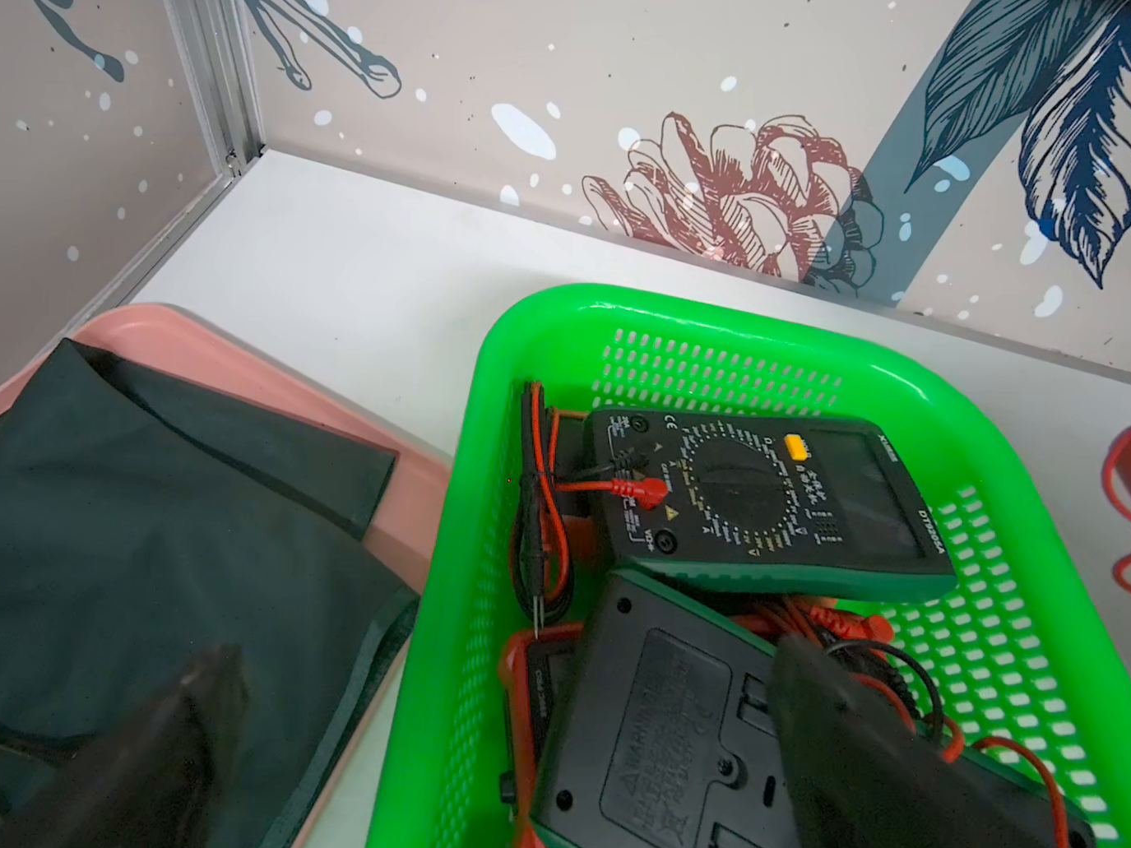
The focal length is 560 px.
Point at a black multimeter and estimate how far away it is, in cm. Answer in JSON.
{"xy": [794, 507], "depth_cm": 25.5}
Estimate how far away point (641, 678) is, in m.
0.195
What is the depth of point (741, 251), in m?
0.515
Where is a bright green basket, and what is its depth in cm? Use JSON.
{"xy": [1008, 641], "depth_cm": 23.9}
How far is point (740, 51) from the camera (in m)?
0.415
